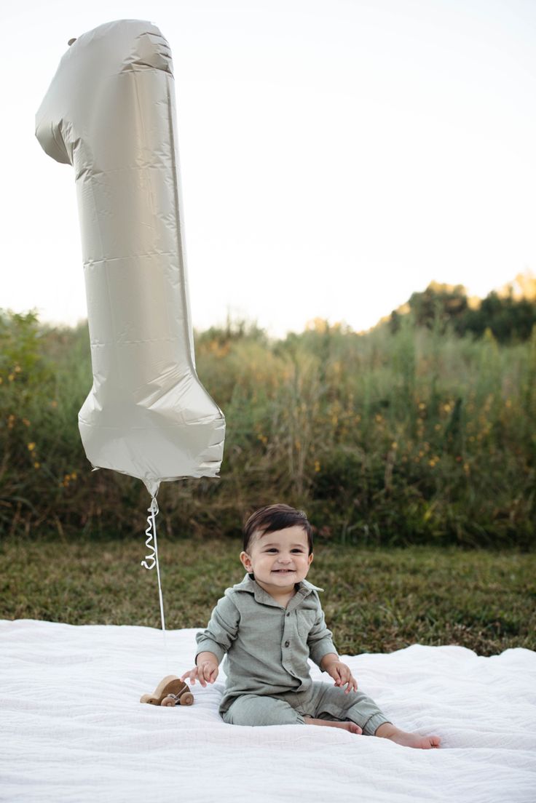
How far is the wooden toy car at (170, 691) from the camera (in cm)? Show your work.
Endpoints: (140, 699), (194, 699)
True size ≈ 17.5 cm
Apparent size = 194 - 140 = 54 px
Focal length ≈ 730 px
Distance = focal length × true size / apparent size = 730 × 17.5 / 54 = 236.6 cm
